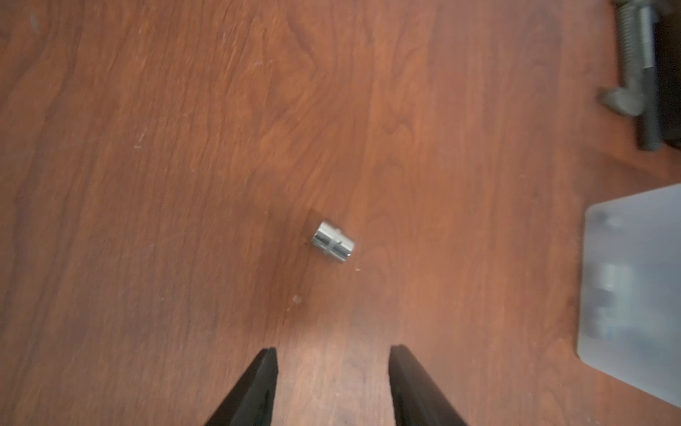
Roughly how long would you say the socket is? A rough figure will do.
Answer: ~26 mm
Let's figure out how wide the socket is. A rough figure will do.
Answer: ~15 mm
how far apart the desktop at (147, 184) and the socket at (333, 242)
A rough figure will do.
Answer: ~114 mm
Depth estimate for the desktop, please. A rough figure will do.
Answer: ~140 mm
